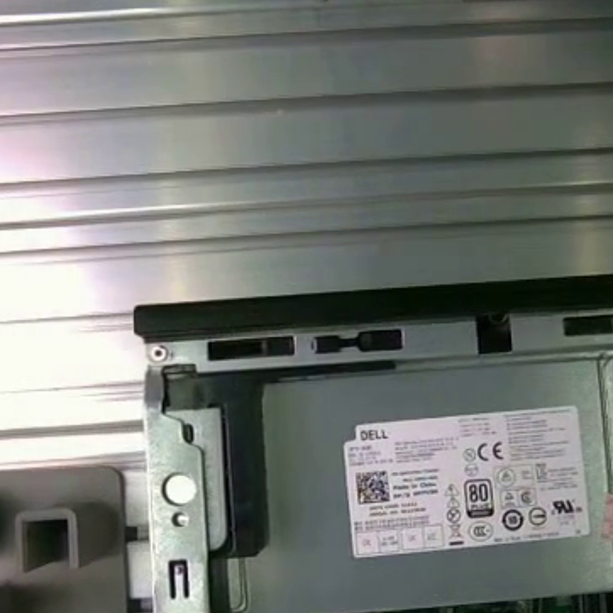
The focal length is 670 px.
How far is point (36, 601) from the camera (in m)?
0.361
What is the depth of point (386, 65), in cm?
38.7
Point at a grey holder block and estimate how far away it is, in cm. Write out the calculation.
Pixel: (63, 534)
Edge pixels: (15, 541), (111, 535)
Span in the image = √((111 - 15)² + (541 - 535)²) = 96 px
Real span ≈ 4.9 cm
Depth = focal length × real span / span in the image = 670 × 4.9 / 96 = 34.2 cm
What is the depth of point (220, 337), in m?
0.208
